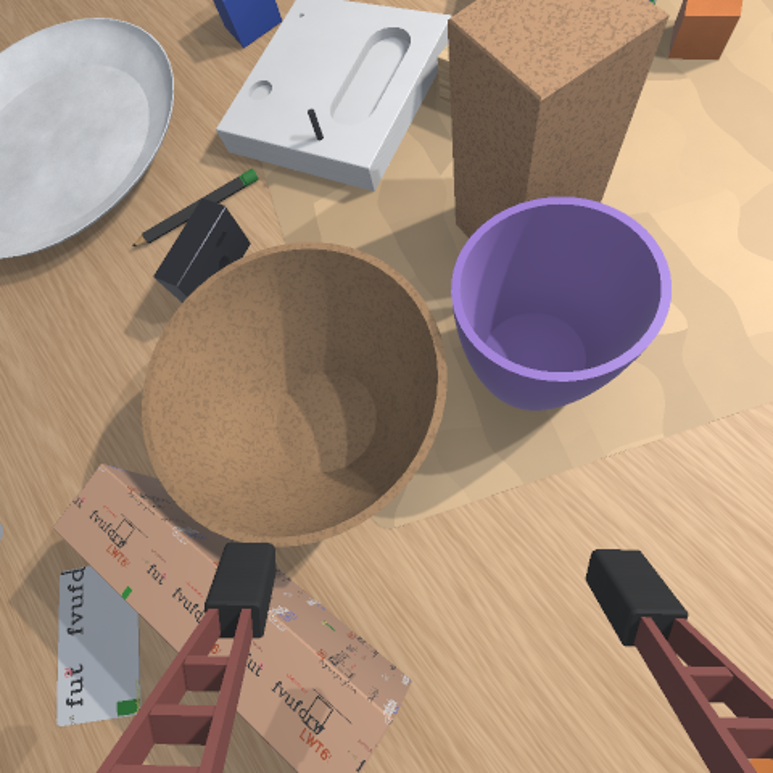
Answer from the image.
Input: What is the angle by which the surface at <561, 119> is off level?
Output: around 90°
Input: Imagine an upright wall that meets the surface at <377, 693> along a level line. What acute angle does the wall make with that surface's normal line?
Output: around 90°
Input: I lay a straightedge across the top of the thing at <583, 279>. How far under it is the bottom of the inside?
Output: around 87 mm
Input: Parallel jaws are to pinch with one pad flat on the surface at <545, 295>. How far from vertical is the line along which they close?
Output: around 77°
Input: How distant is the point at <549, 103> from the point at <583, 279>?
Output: around 103 mm
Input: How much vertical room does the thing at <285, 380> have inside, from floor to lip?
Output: around 76 mm
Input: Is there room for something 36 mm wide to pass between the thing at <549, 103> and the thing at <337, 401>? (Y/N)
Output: Y
